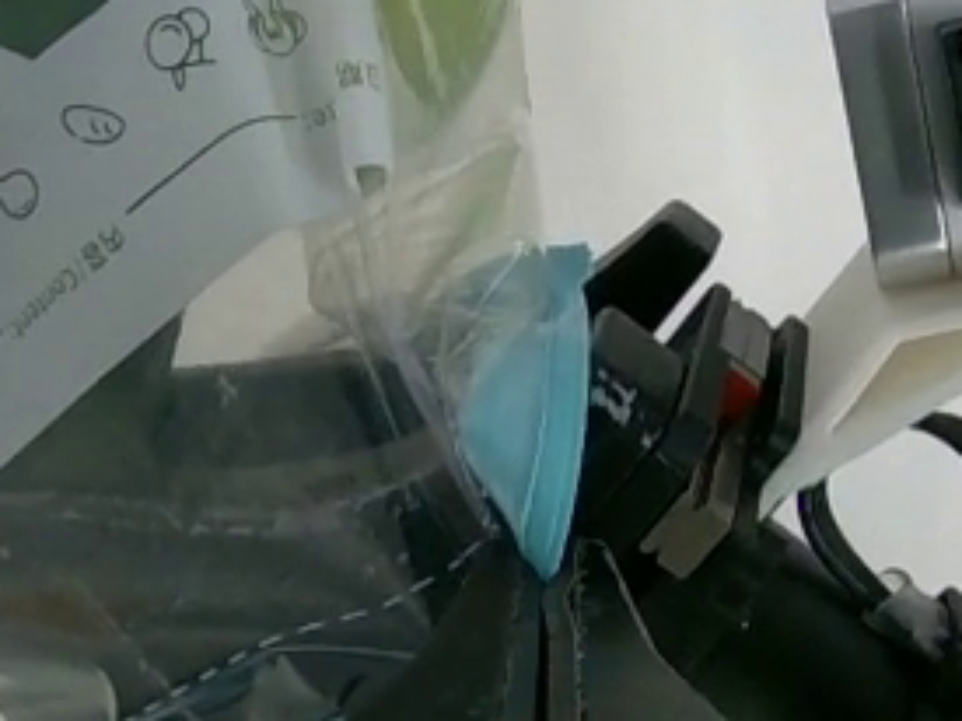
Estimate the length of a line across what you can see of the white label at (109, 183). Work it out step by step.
Actual span ≈ 3.6 cm
Opposite edges: (13, 54), (194, 295)
Apparent span = √((194 − 13)² + (295 − 54)²) = 301 px
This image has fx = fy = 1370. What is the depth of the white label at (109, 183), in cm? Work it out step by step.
Distance = focal length × actual span / apparent span = 1370 × 3.6 / 301 = 16.4 cm
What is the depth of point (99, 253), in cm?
16.5
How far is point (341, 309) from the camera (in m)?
0.16
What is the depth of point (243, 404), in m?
0.17
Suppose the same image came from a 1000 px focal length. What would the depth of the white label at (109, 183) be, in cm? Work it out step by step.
Distance = focal length × actual span / apparent span = 1000 × 3.6 / 301 = 12.0 cm
